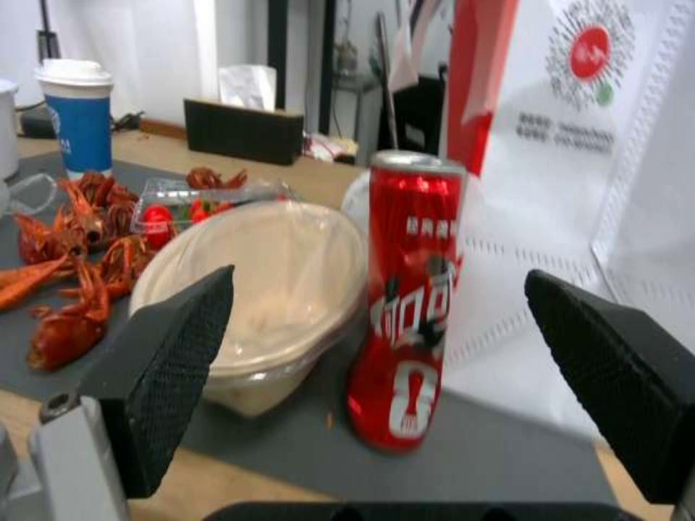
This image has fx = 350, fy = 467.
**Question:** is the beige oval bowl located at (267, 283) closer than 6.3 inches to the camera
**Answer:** no

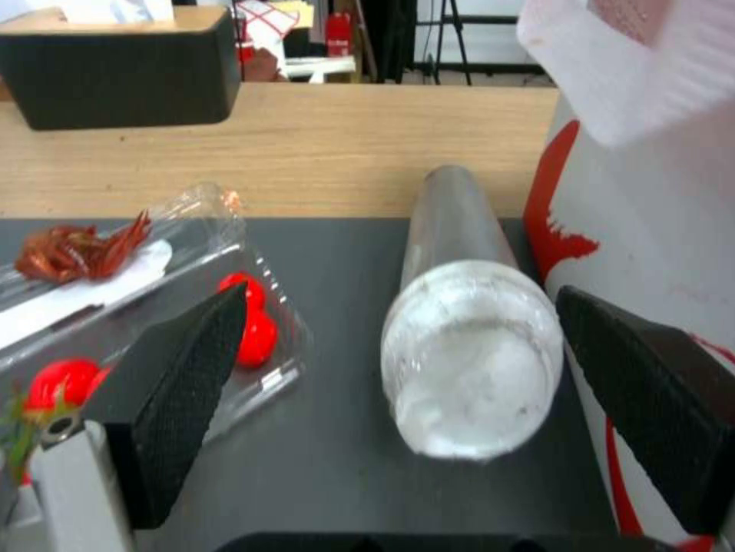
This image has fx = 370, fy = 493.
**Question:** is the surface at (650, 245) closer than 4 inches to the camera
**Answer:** no

